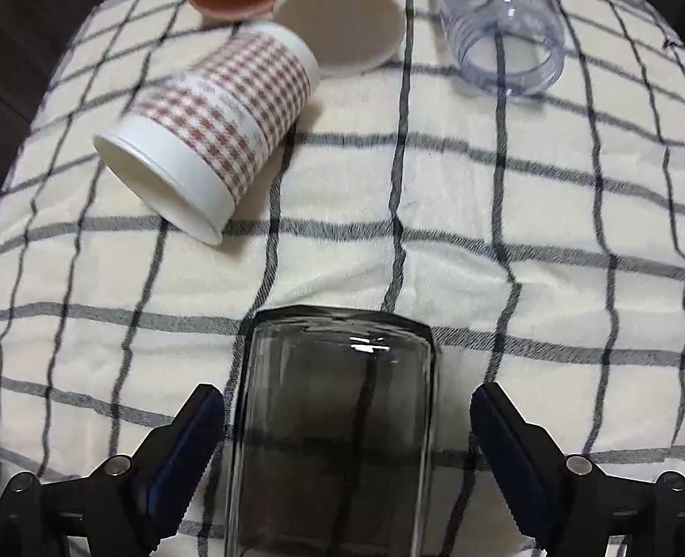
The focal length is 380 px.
Tell me the distance between the camera and point [535, 115].
A. 11.6 centimetres
B. 17.5 centimetres
C. 26.4 centimetres
D. 7.7 centimetres
Answer: B.
What's the distance from my viewpoint to point [237, 464]?
A. 14.6 centimetres
B. 7.1 centimetres
C. 3.5 centimetres
D. 1.7 centimetres
Answer: A.
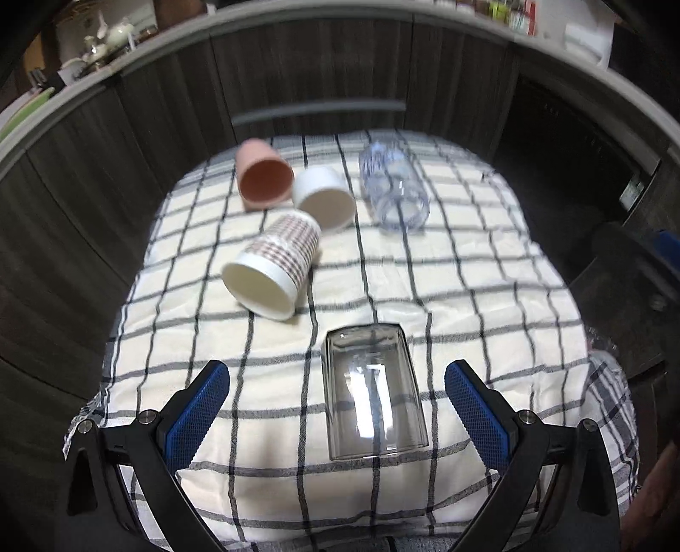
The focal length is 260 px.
Tell me the distance between the camera and point [150, 291].
A. 26.4 centimetres
B. 42.6 centimetres
Answer: A.
What's the distance from my viewpoint to point [180, 271]?
A. 56.7 centimetres
B. 27.9 centimetres
C. 115.0 centimetres
Answer: B.
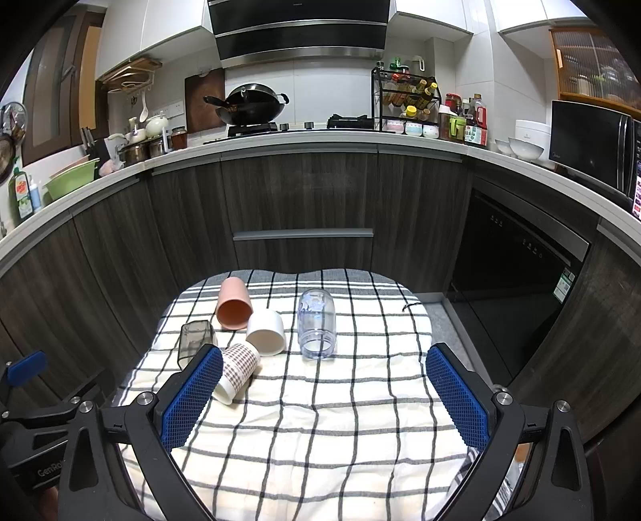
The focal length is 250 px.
Tell me the distance between the camera and point [313, 324].
A. 96.4 centimetres
B. 61.6 centimetres
C. 39.4 centimetres
Answer: C.
What's the distance from my viewpoint to point [313, 381]?
A. 23.5 centimetres
B. 36.9 centimetres
C. 57.8 centimetres
Answer: B.
